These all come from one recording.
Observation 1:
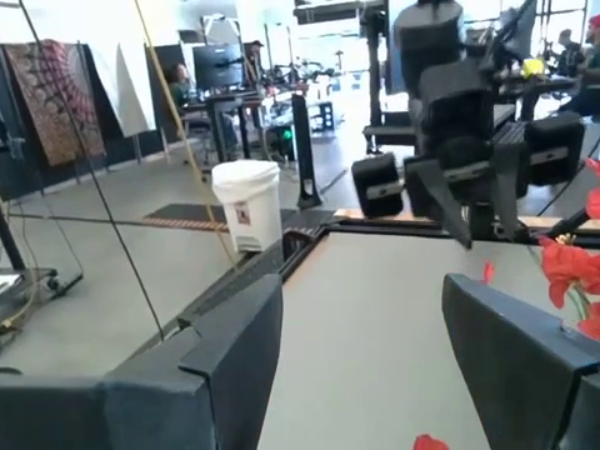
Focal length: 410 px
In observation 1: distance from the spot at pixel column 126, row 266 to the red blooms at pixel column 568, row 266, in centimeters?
Approx. 312 cm
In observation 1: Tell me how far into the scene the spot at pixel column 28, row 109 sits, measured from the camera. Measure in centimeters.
Approx. 450 cm
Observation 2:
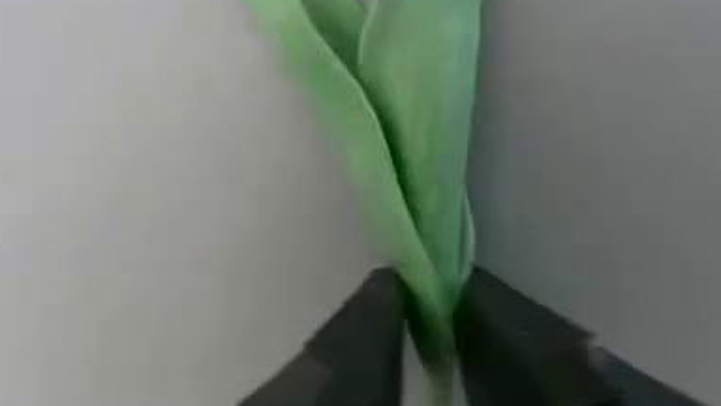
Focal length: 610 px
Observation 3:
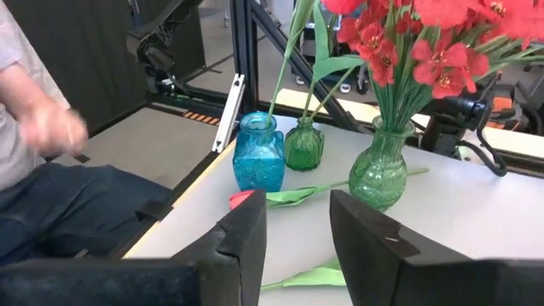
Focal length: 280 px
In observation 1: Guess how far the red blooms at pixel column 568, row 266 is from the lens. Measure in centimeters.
Approx. 22 cm
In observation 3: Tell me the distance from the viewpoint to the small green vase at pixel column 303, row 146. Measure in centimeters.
Approx. 44 cm
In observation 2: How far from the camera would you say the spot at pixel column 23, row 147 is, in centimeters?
Approx. 11 cm
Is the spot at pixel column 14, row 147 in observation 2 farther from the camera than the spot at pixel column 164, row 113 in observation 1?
No
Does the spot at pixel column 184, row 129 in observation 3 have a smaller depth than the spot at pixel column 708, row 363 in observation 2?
No
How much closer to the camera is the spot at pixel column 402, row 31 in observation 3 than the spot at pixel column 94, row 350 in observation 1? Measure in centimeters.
190 cm
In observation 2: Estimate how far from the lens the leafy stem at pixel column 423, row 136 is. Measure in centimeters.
Approx. 9 cm
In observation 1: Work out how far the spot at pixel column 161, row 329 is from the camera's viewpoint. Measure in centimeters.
Approx. 214 cm
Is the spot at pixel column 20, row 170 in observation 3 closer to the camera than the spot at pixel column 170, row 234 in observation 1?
Yes
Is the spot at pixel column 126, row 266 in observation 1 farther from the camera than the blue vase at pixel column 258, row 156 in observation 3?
Yes
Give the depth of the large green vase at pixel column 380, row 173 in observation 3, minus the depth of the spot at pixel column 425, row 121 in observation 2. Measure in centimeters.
26 cm
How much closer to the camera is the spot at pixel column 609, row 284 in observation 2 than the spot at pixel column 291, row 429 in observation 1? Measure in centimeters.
38 cm
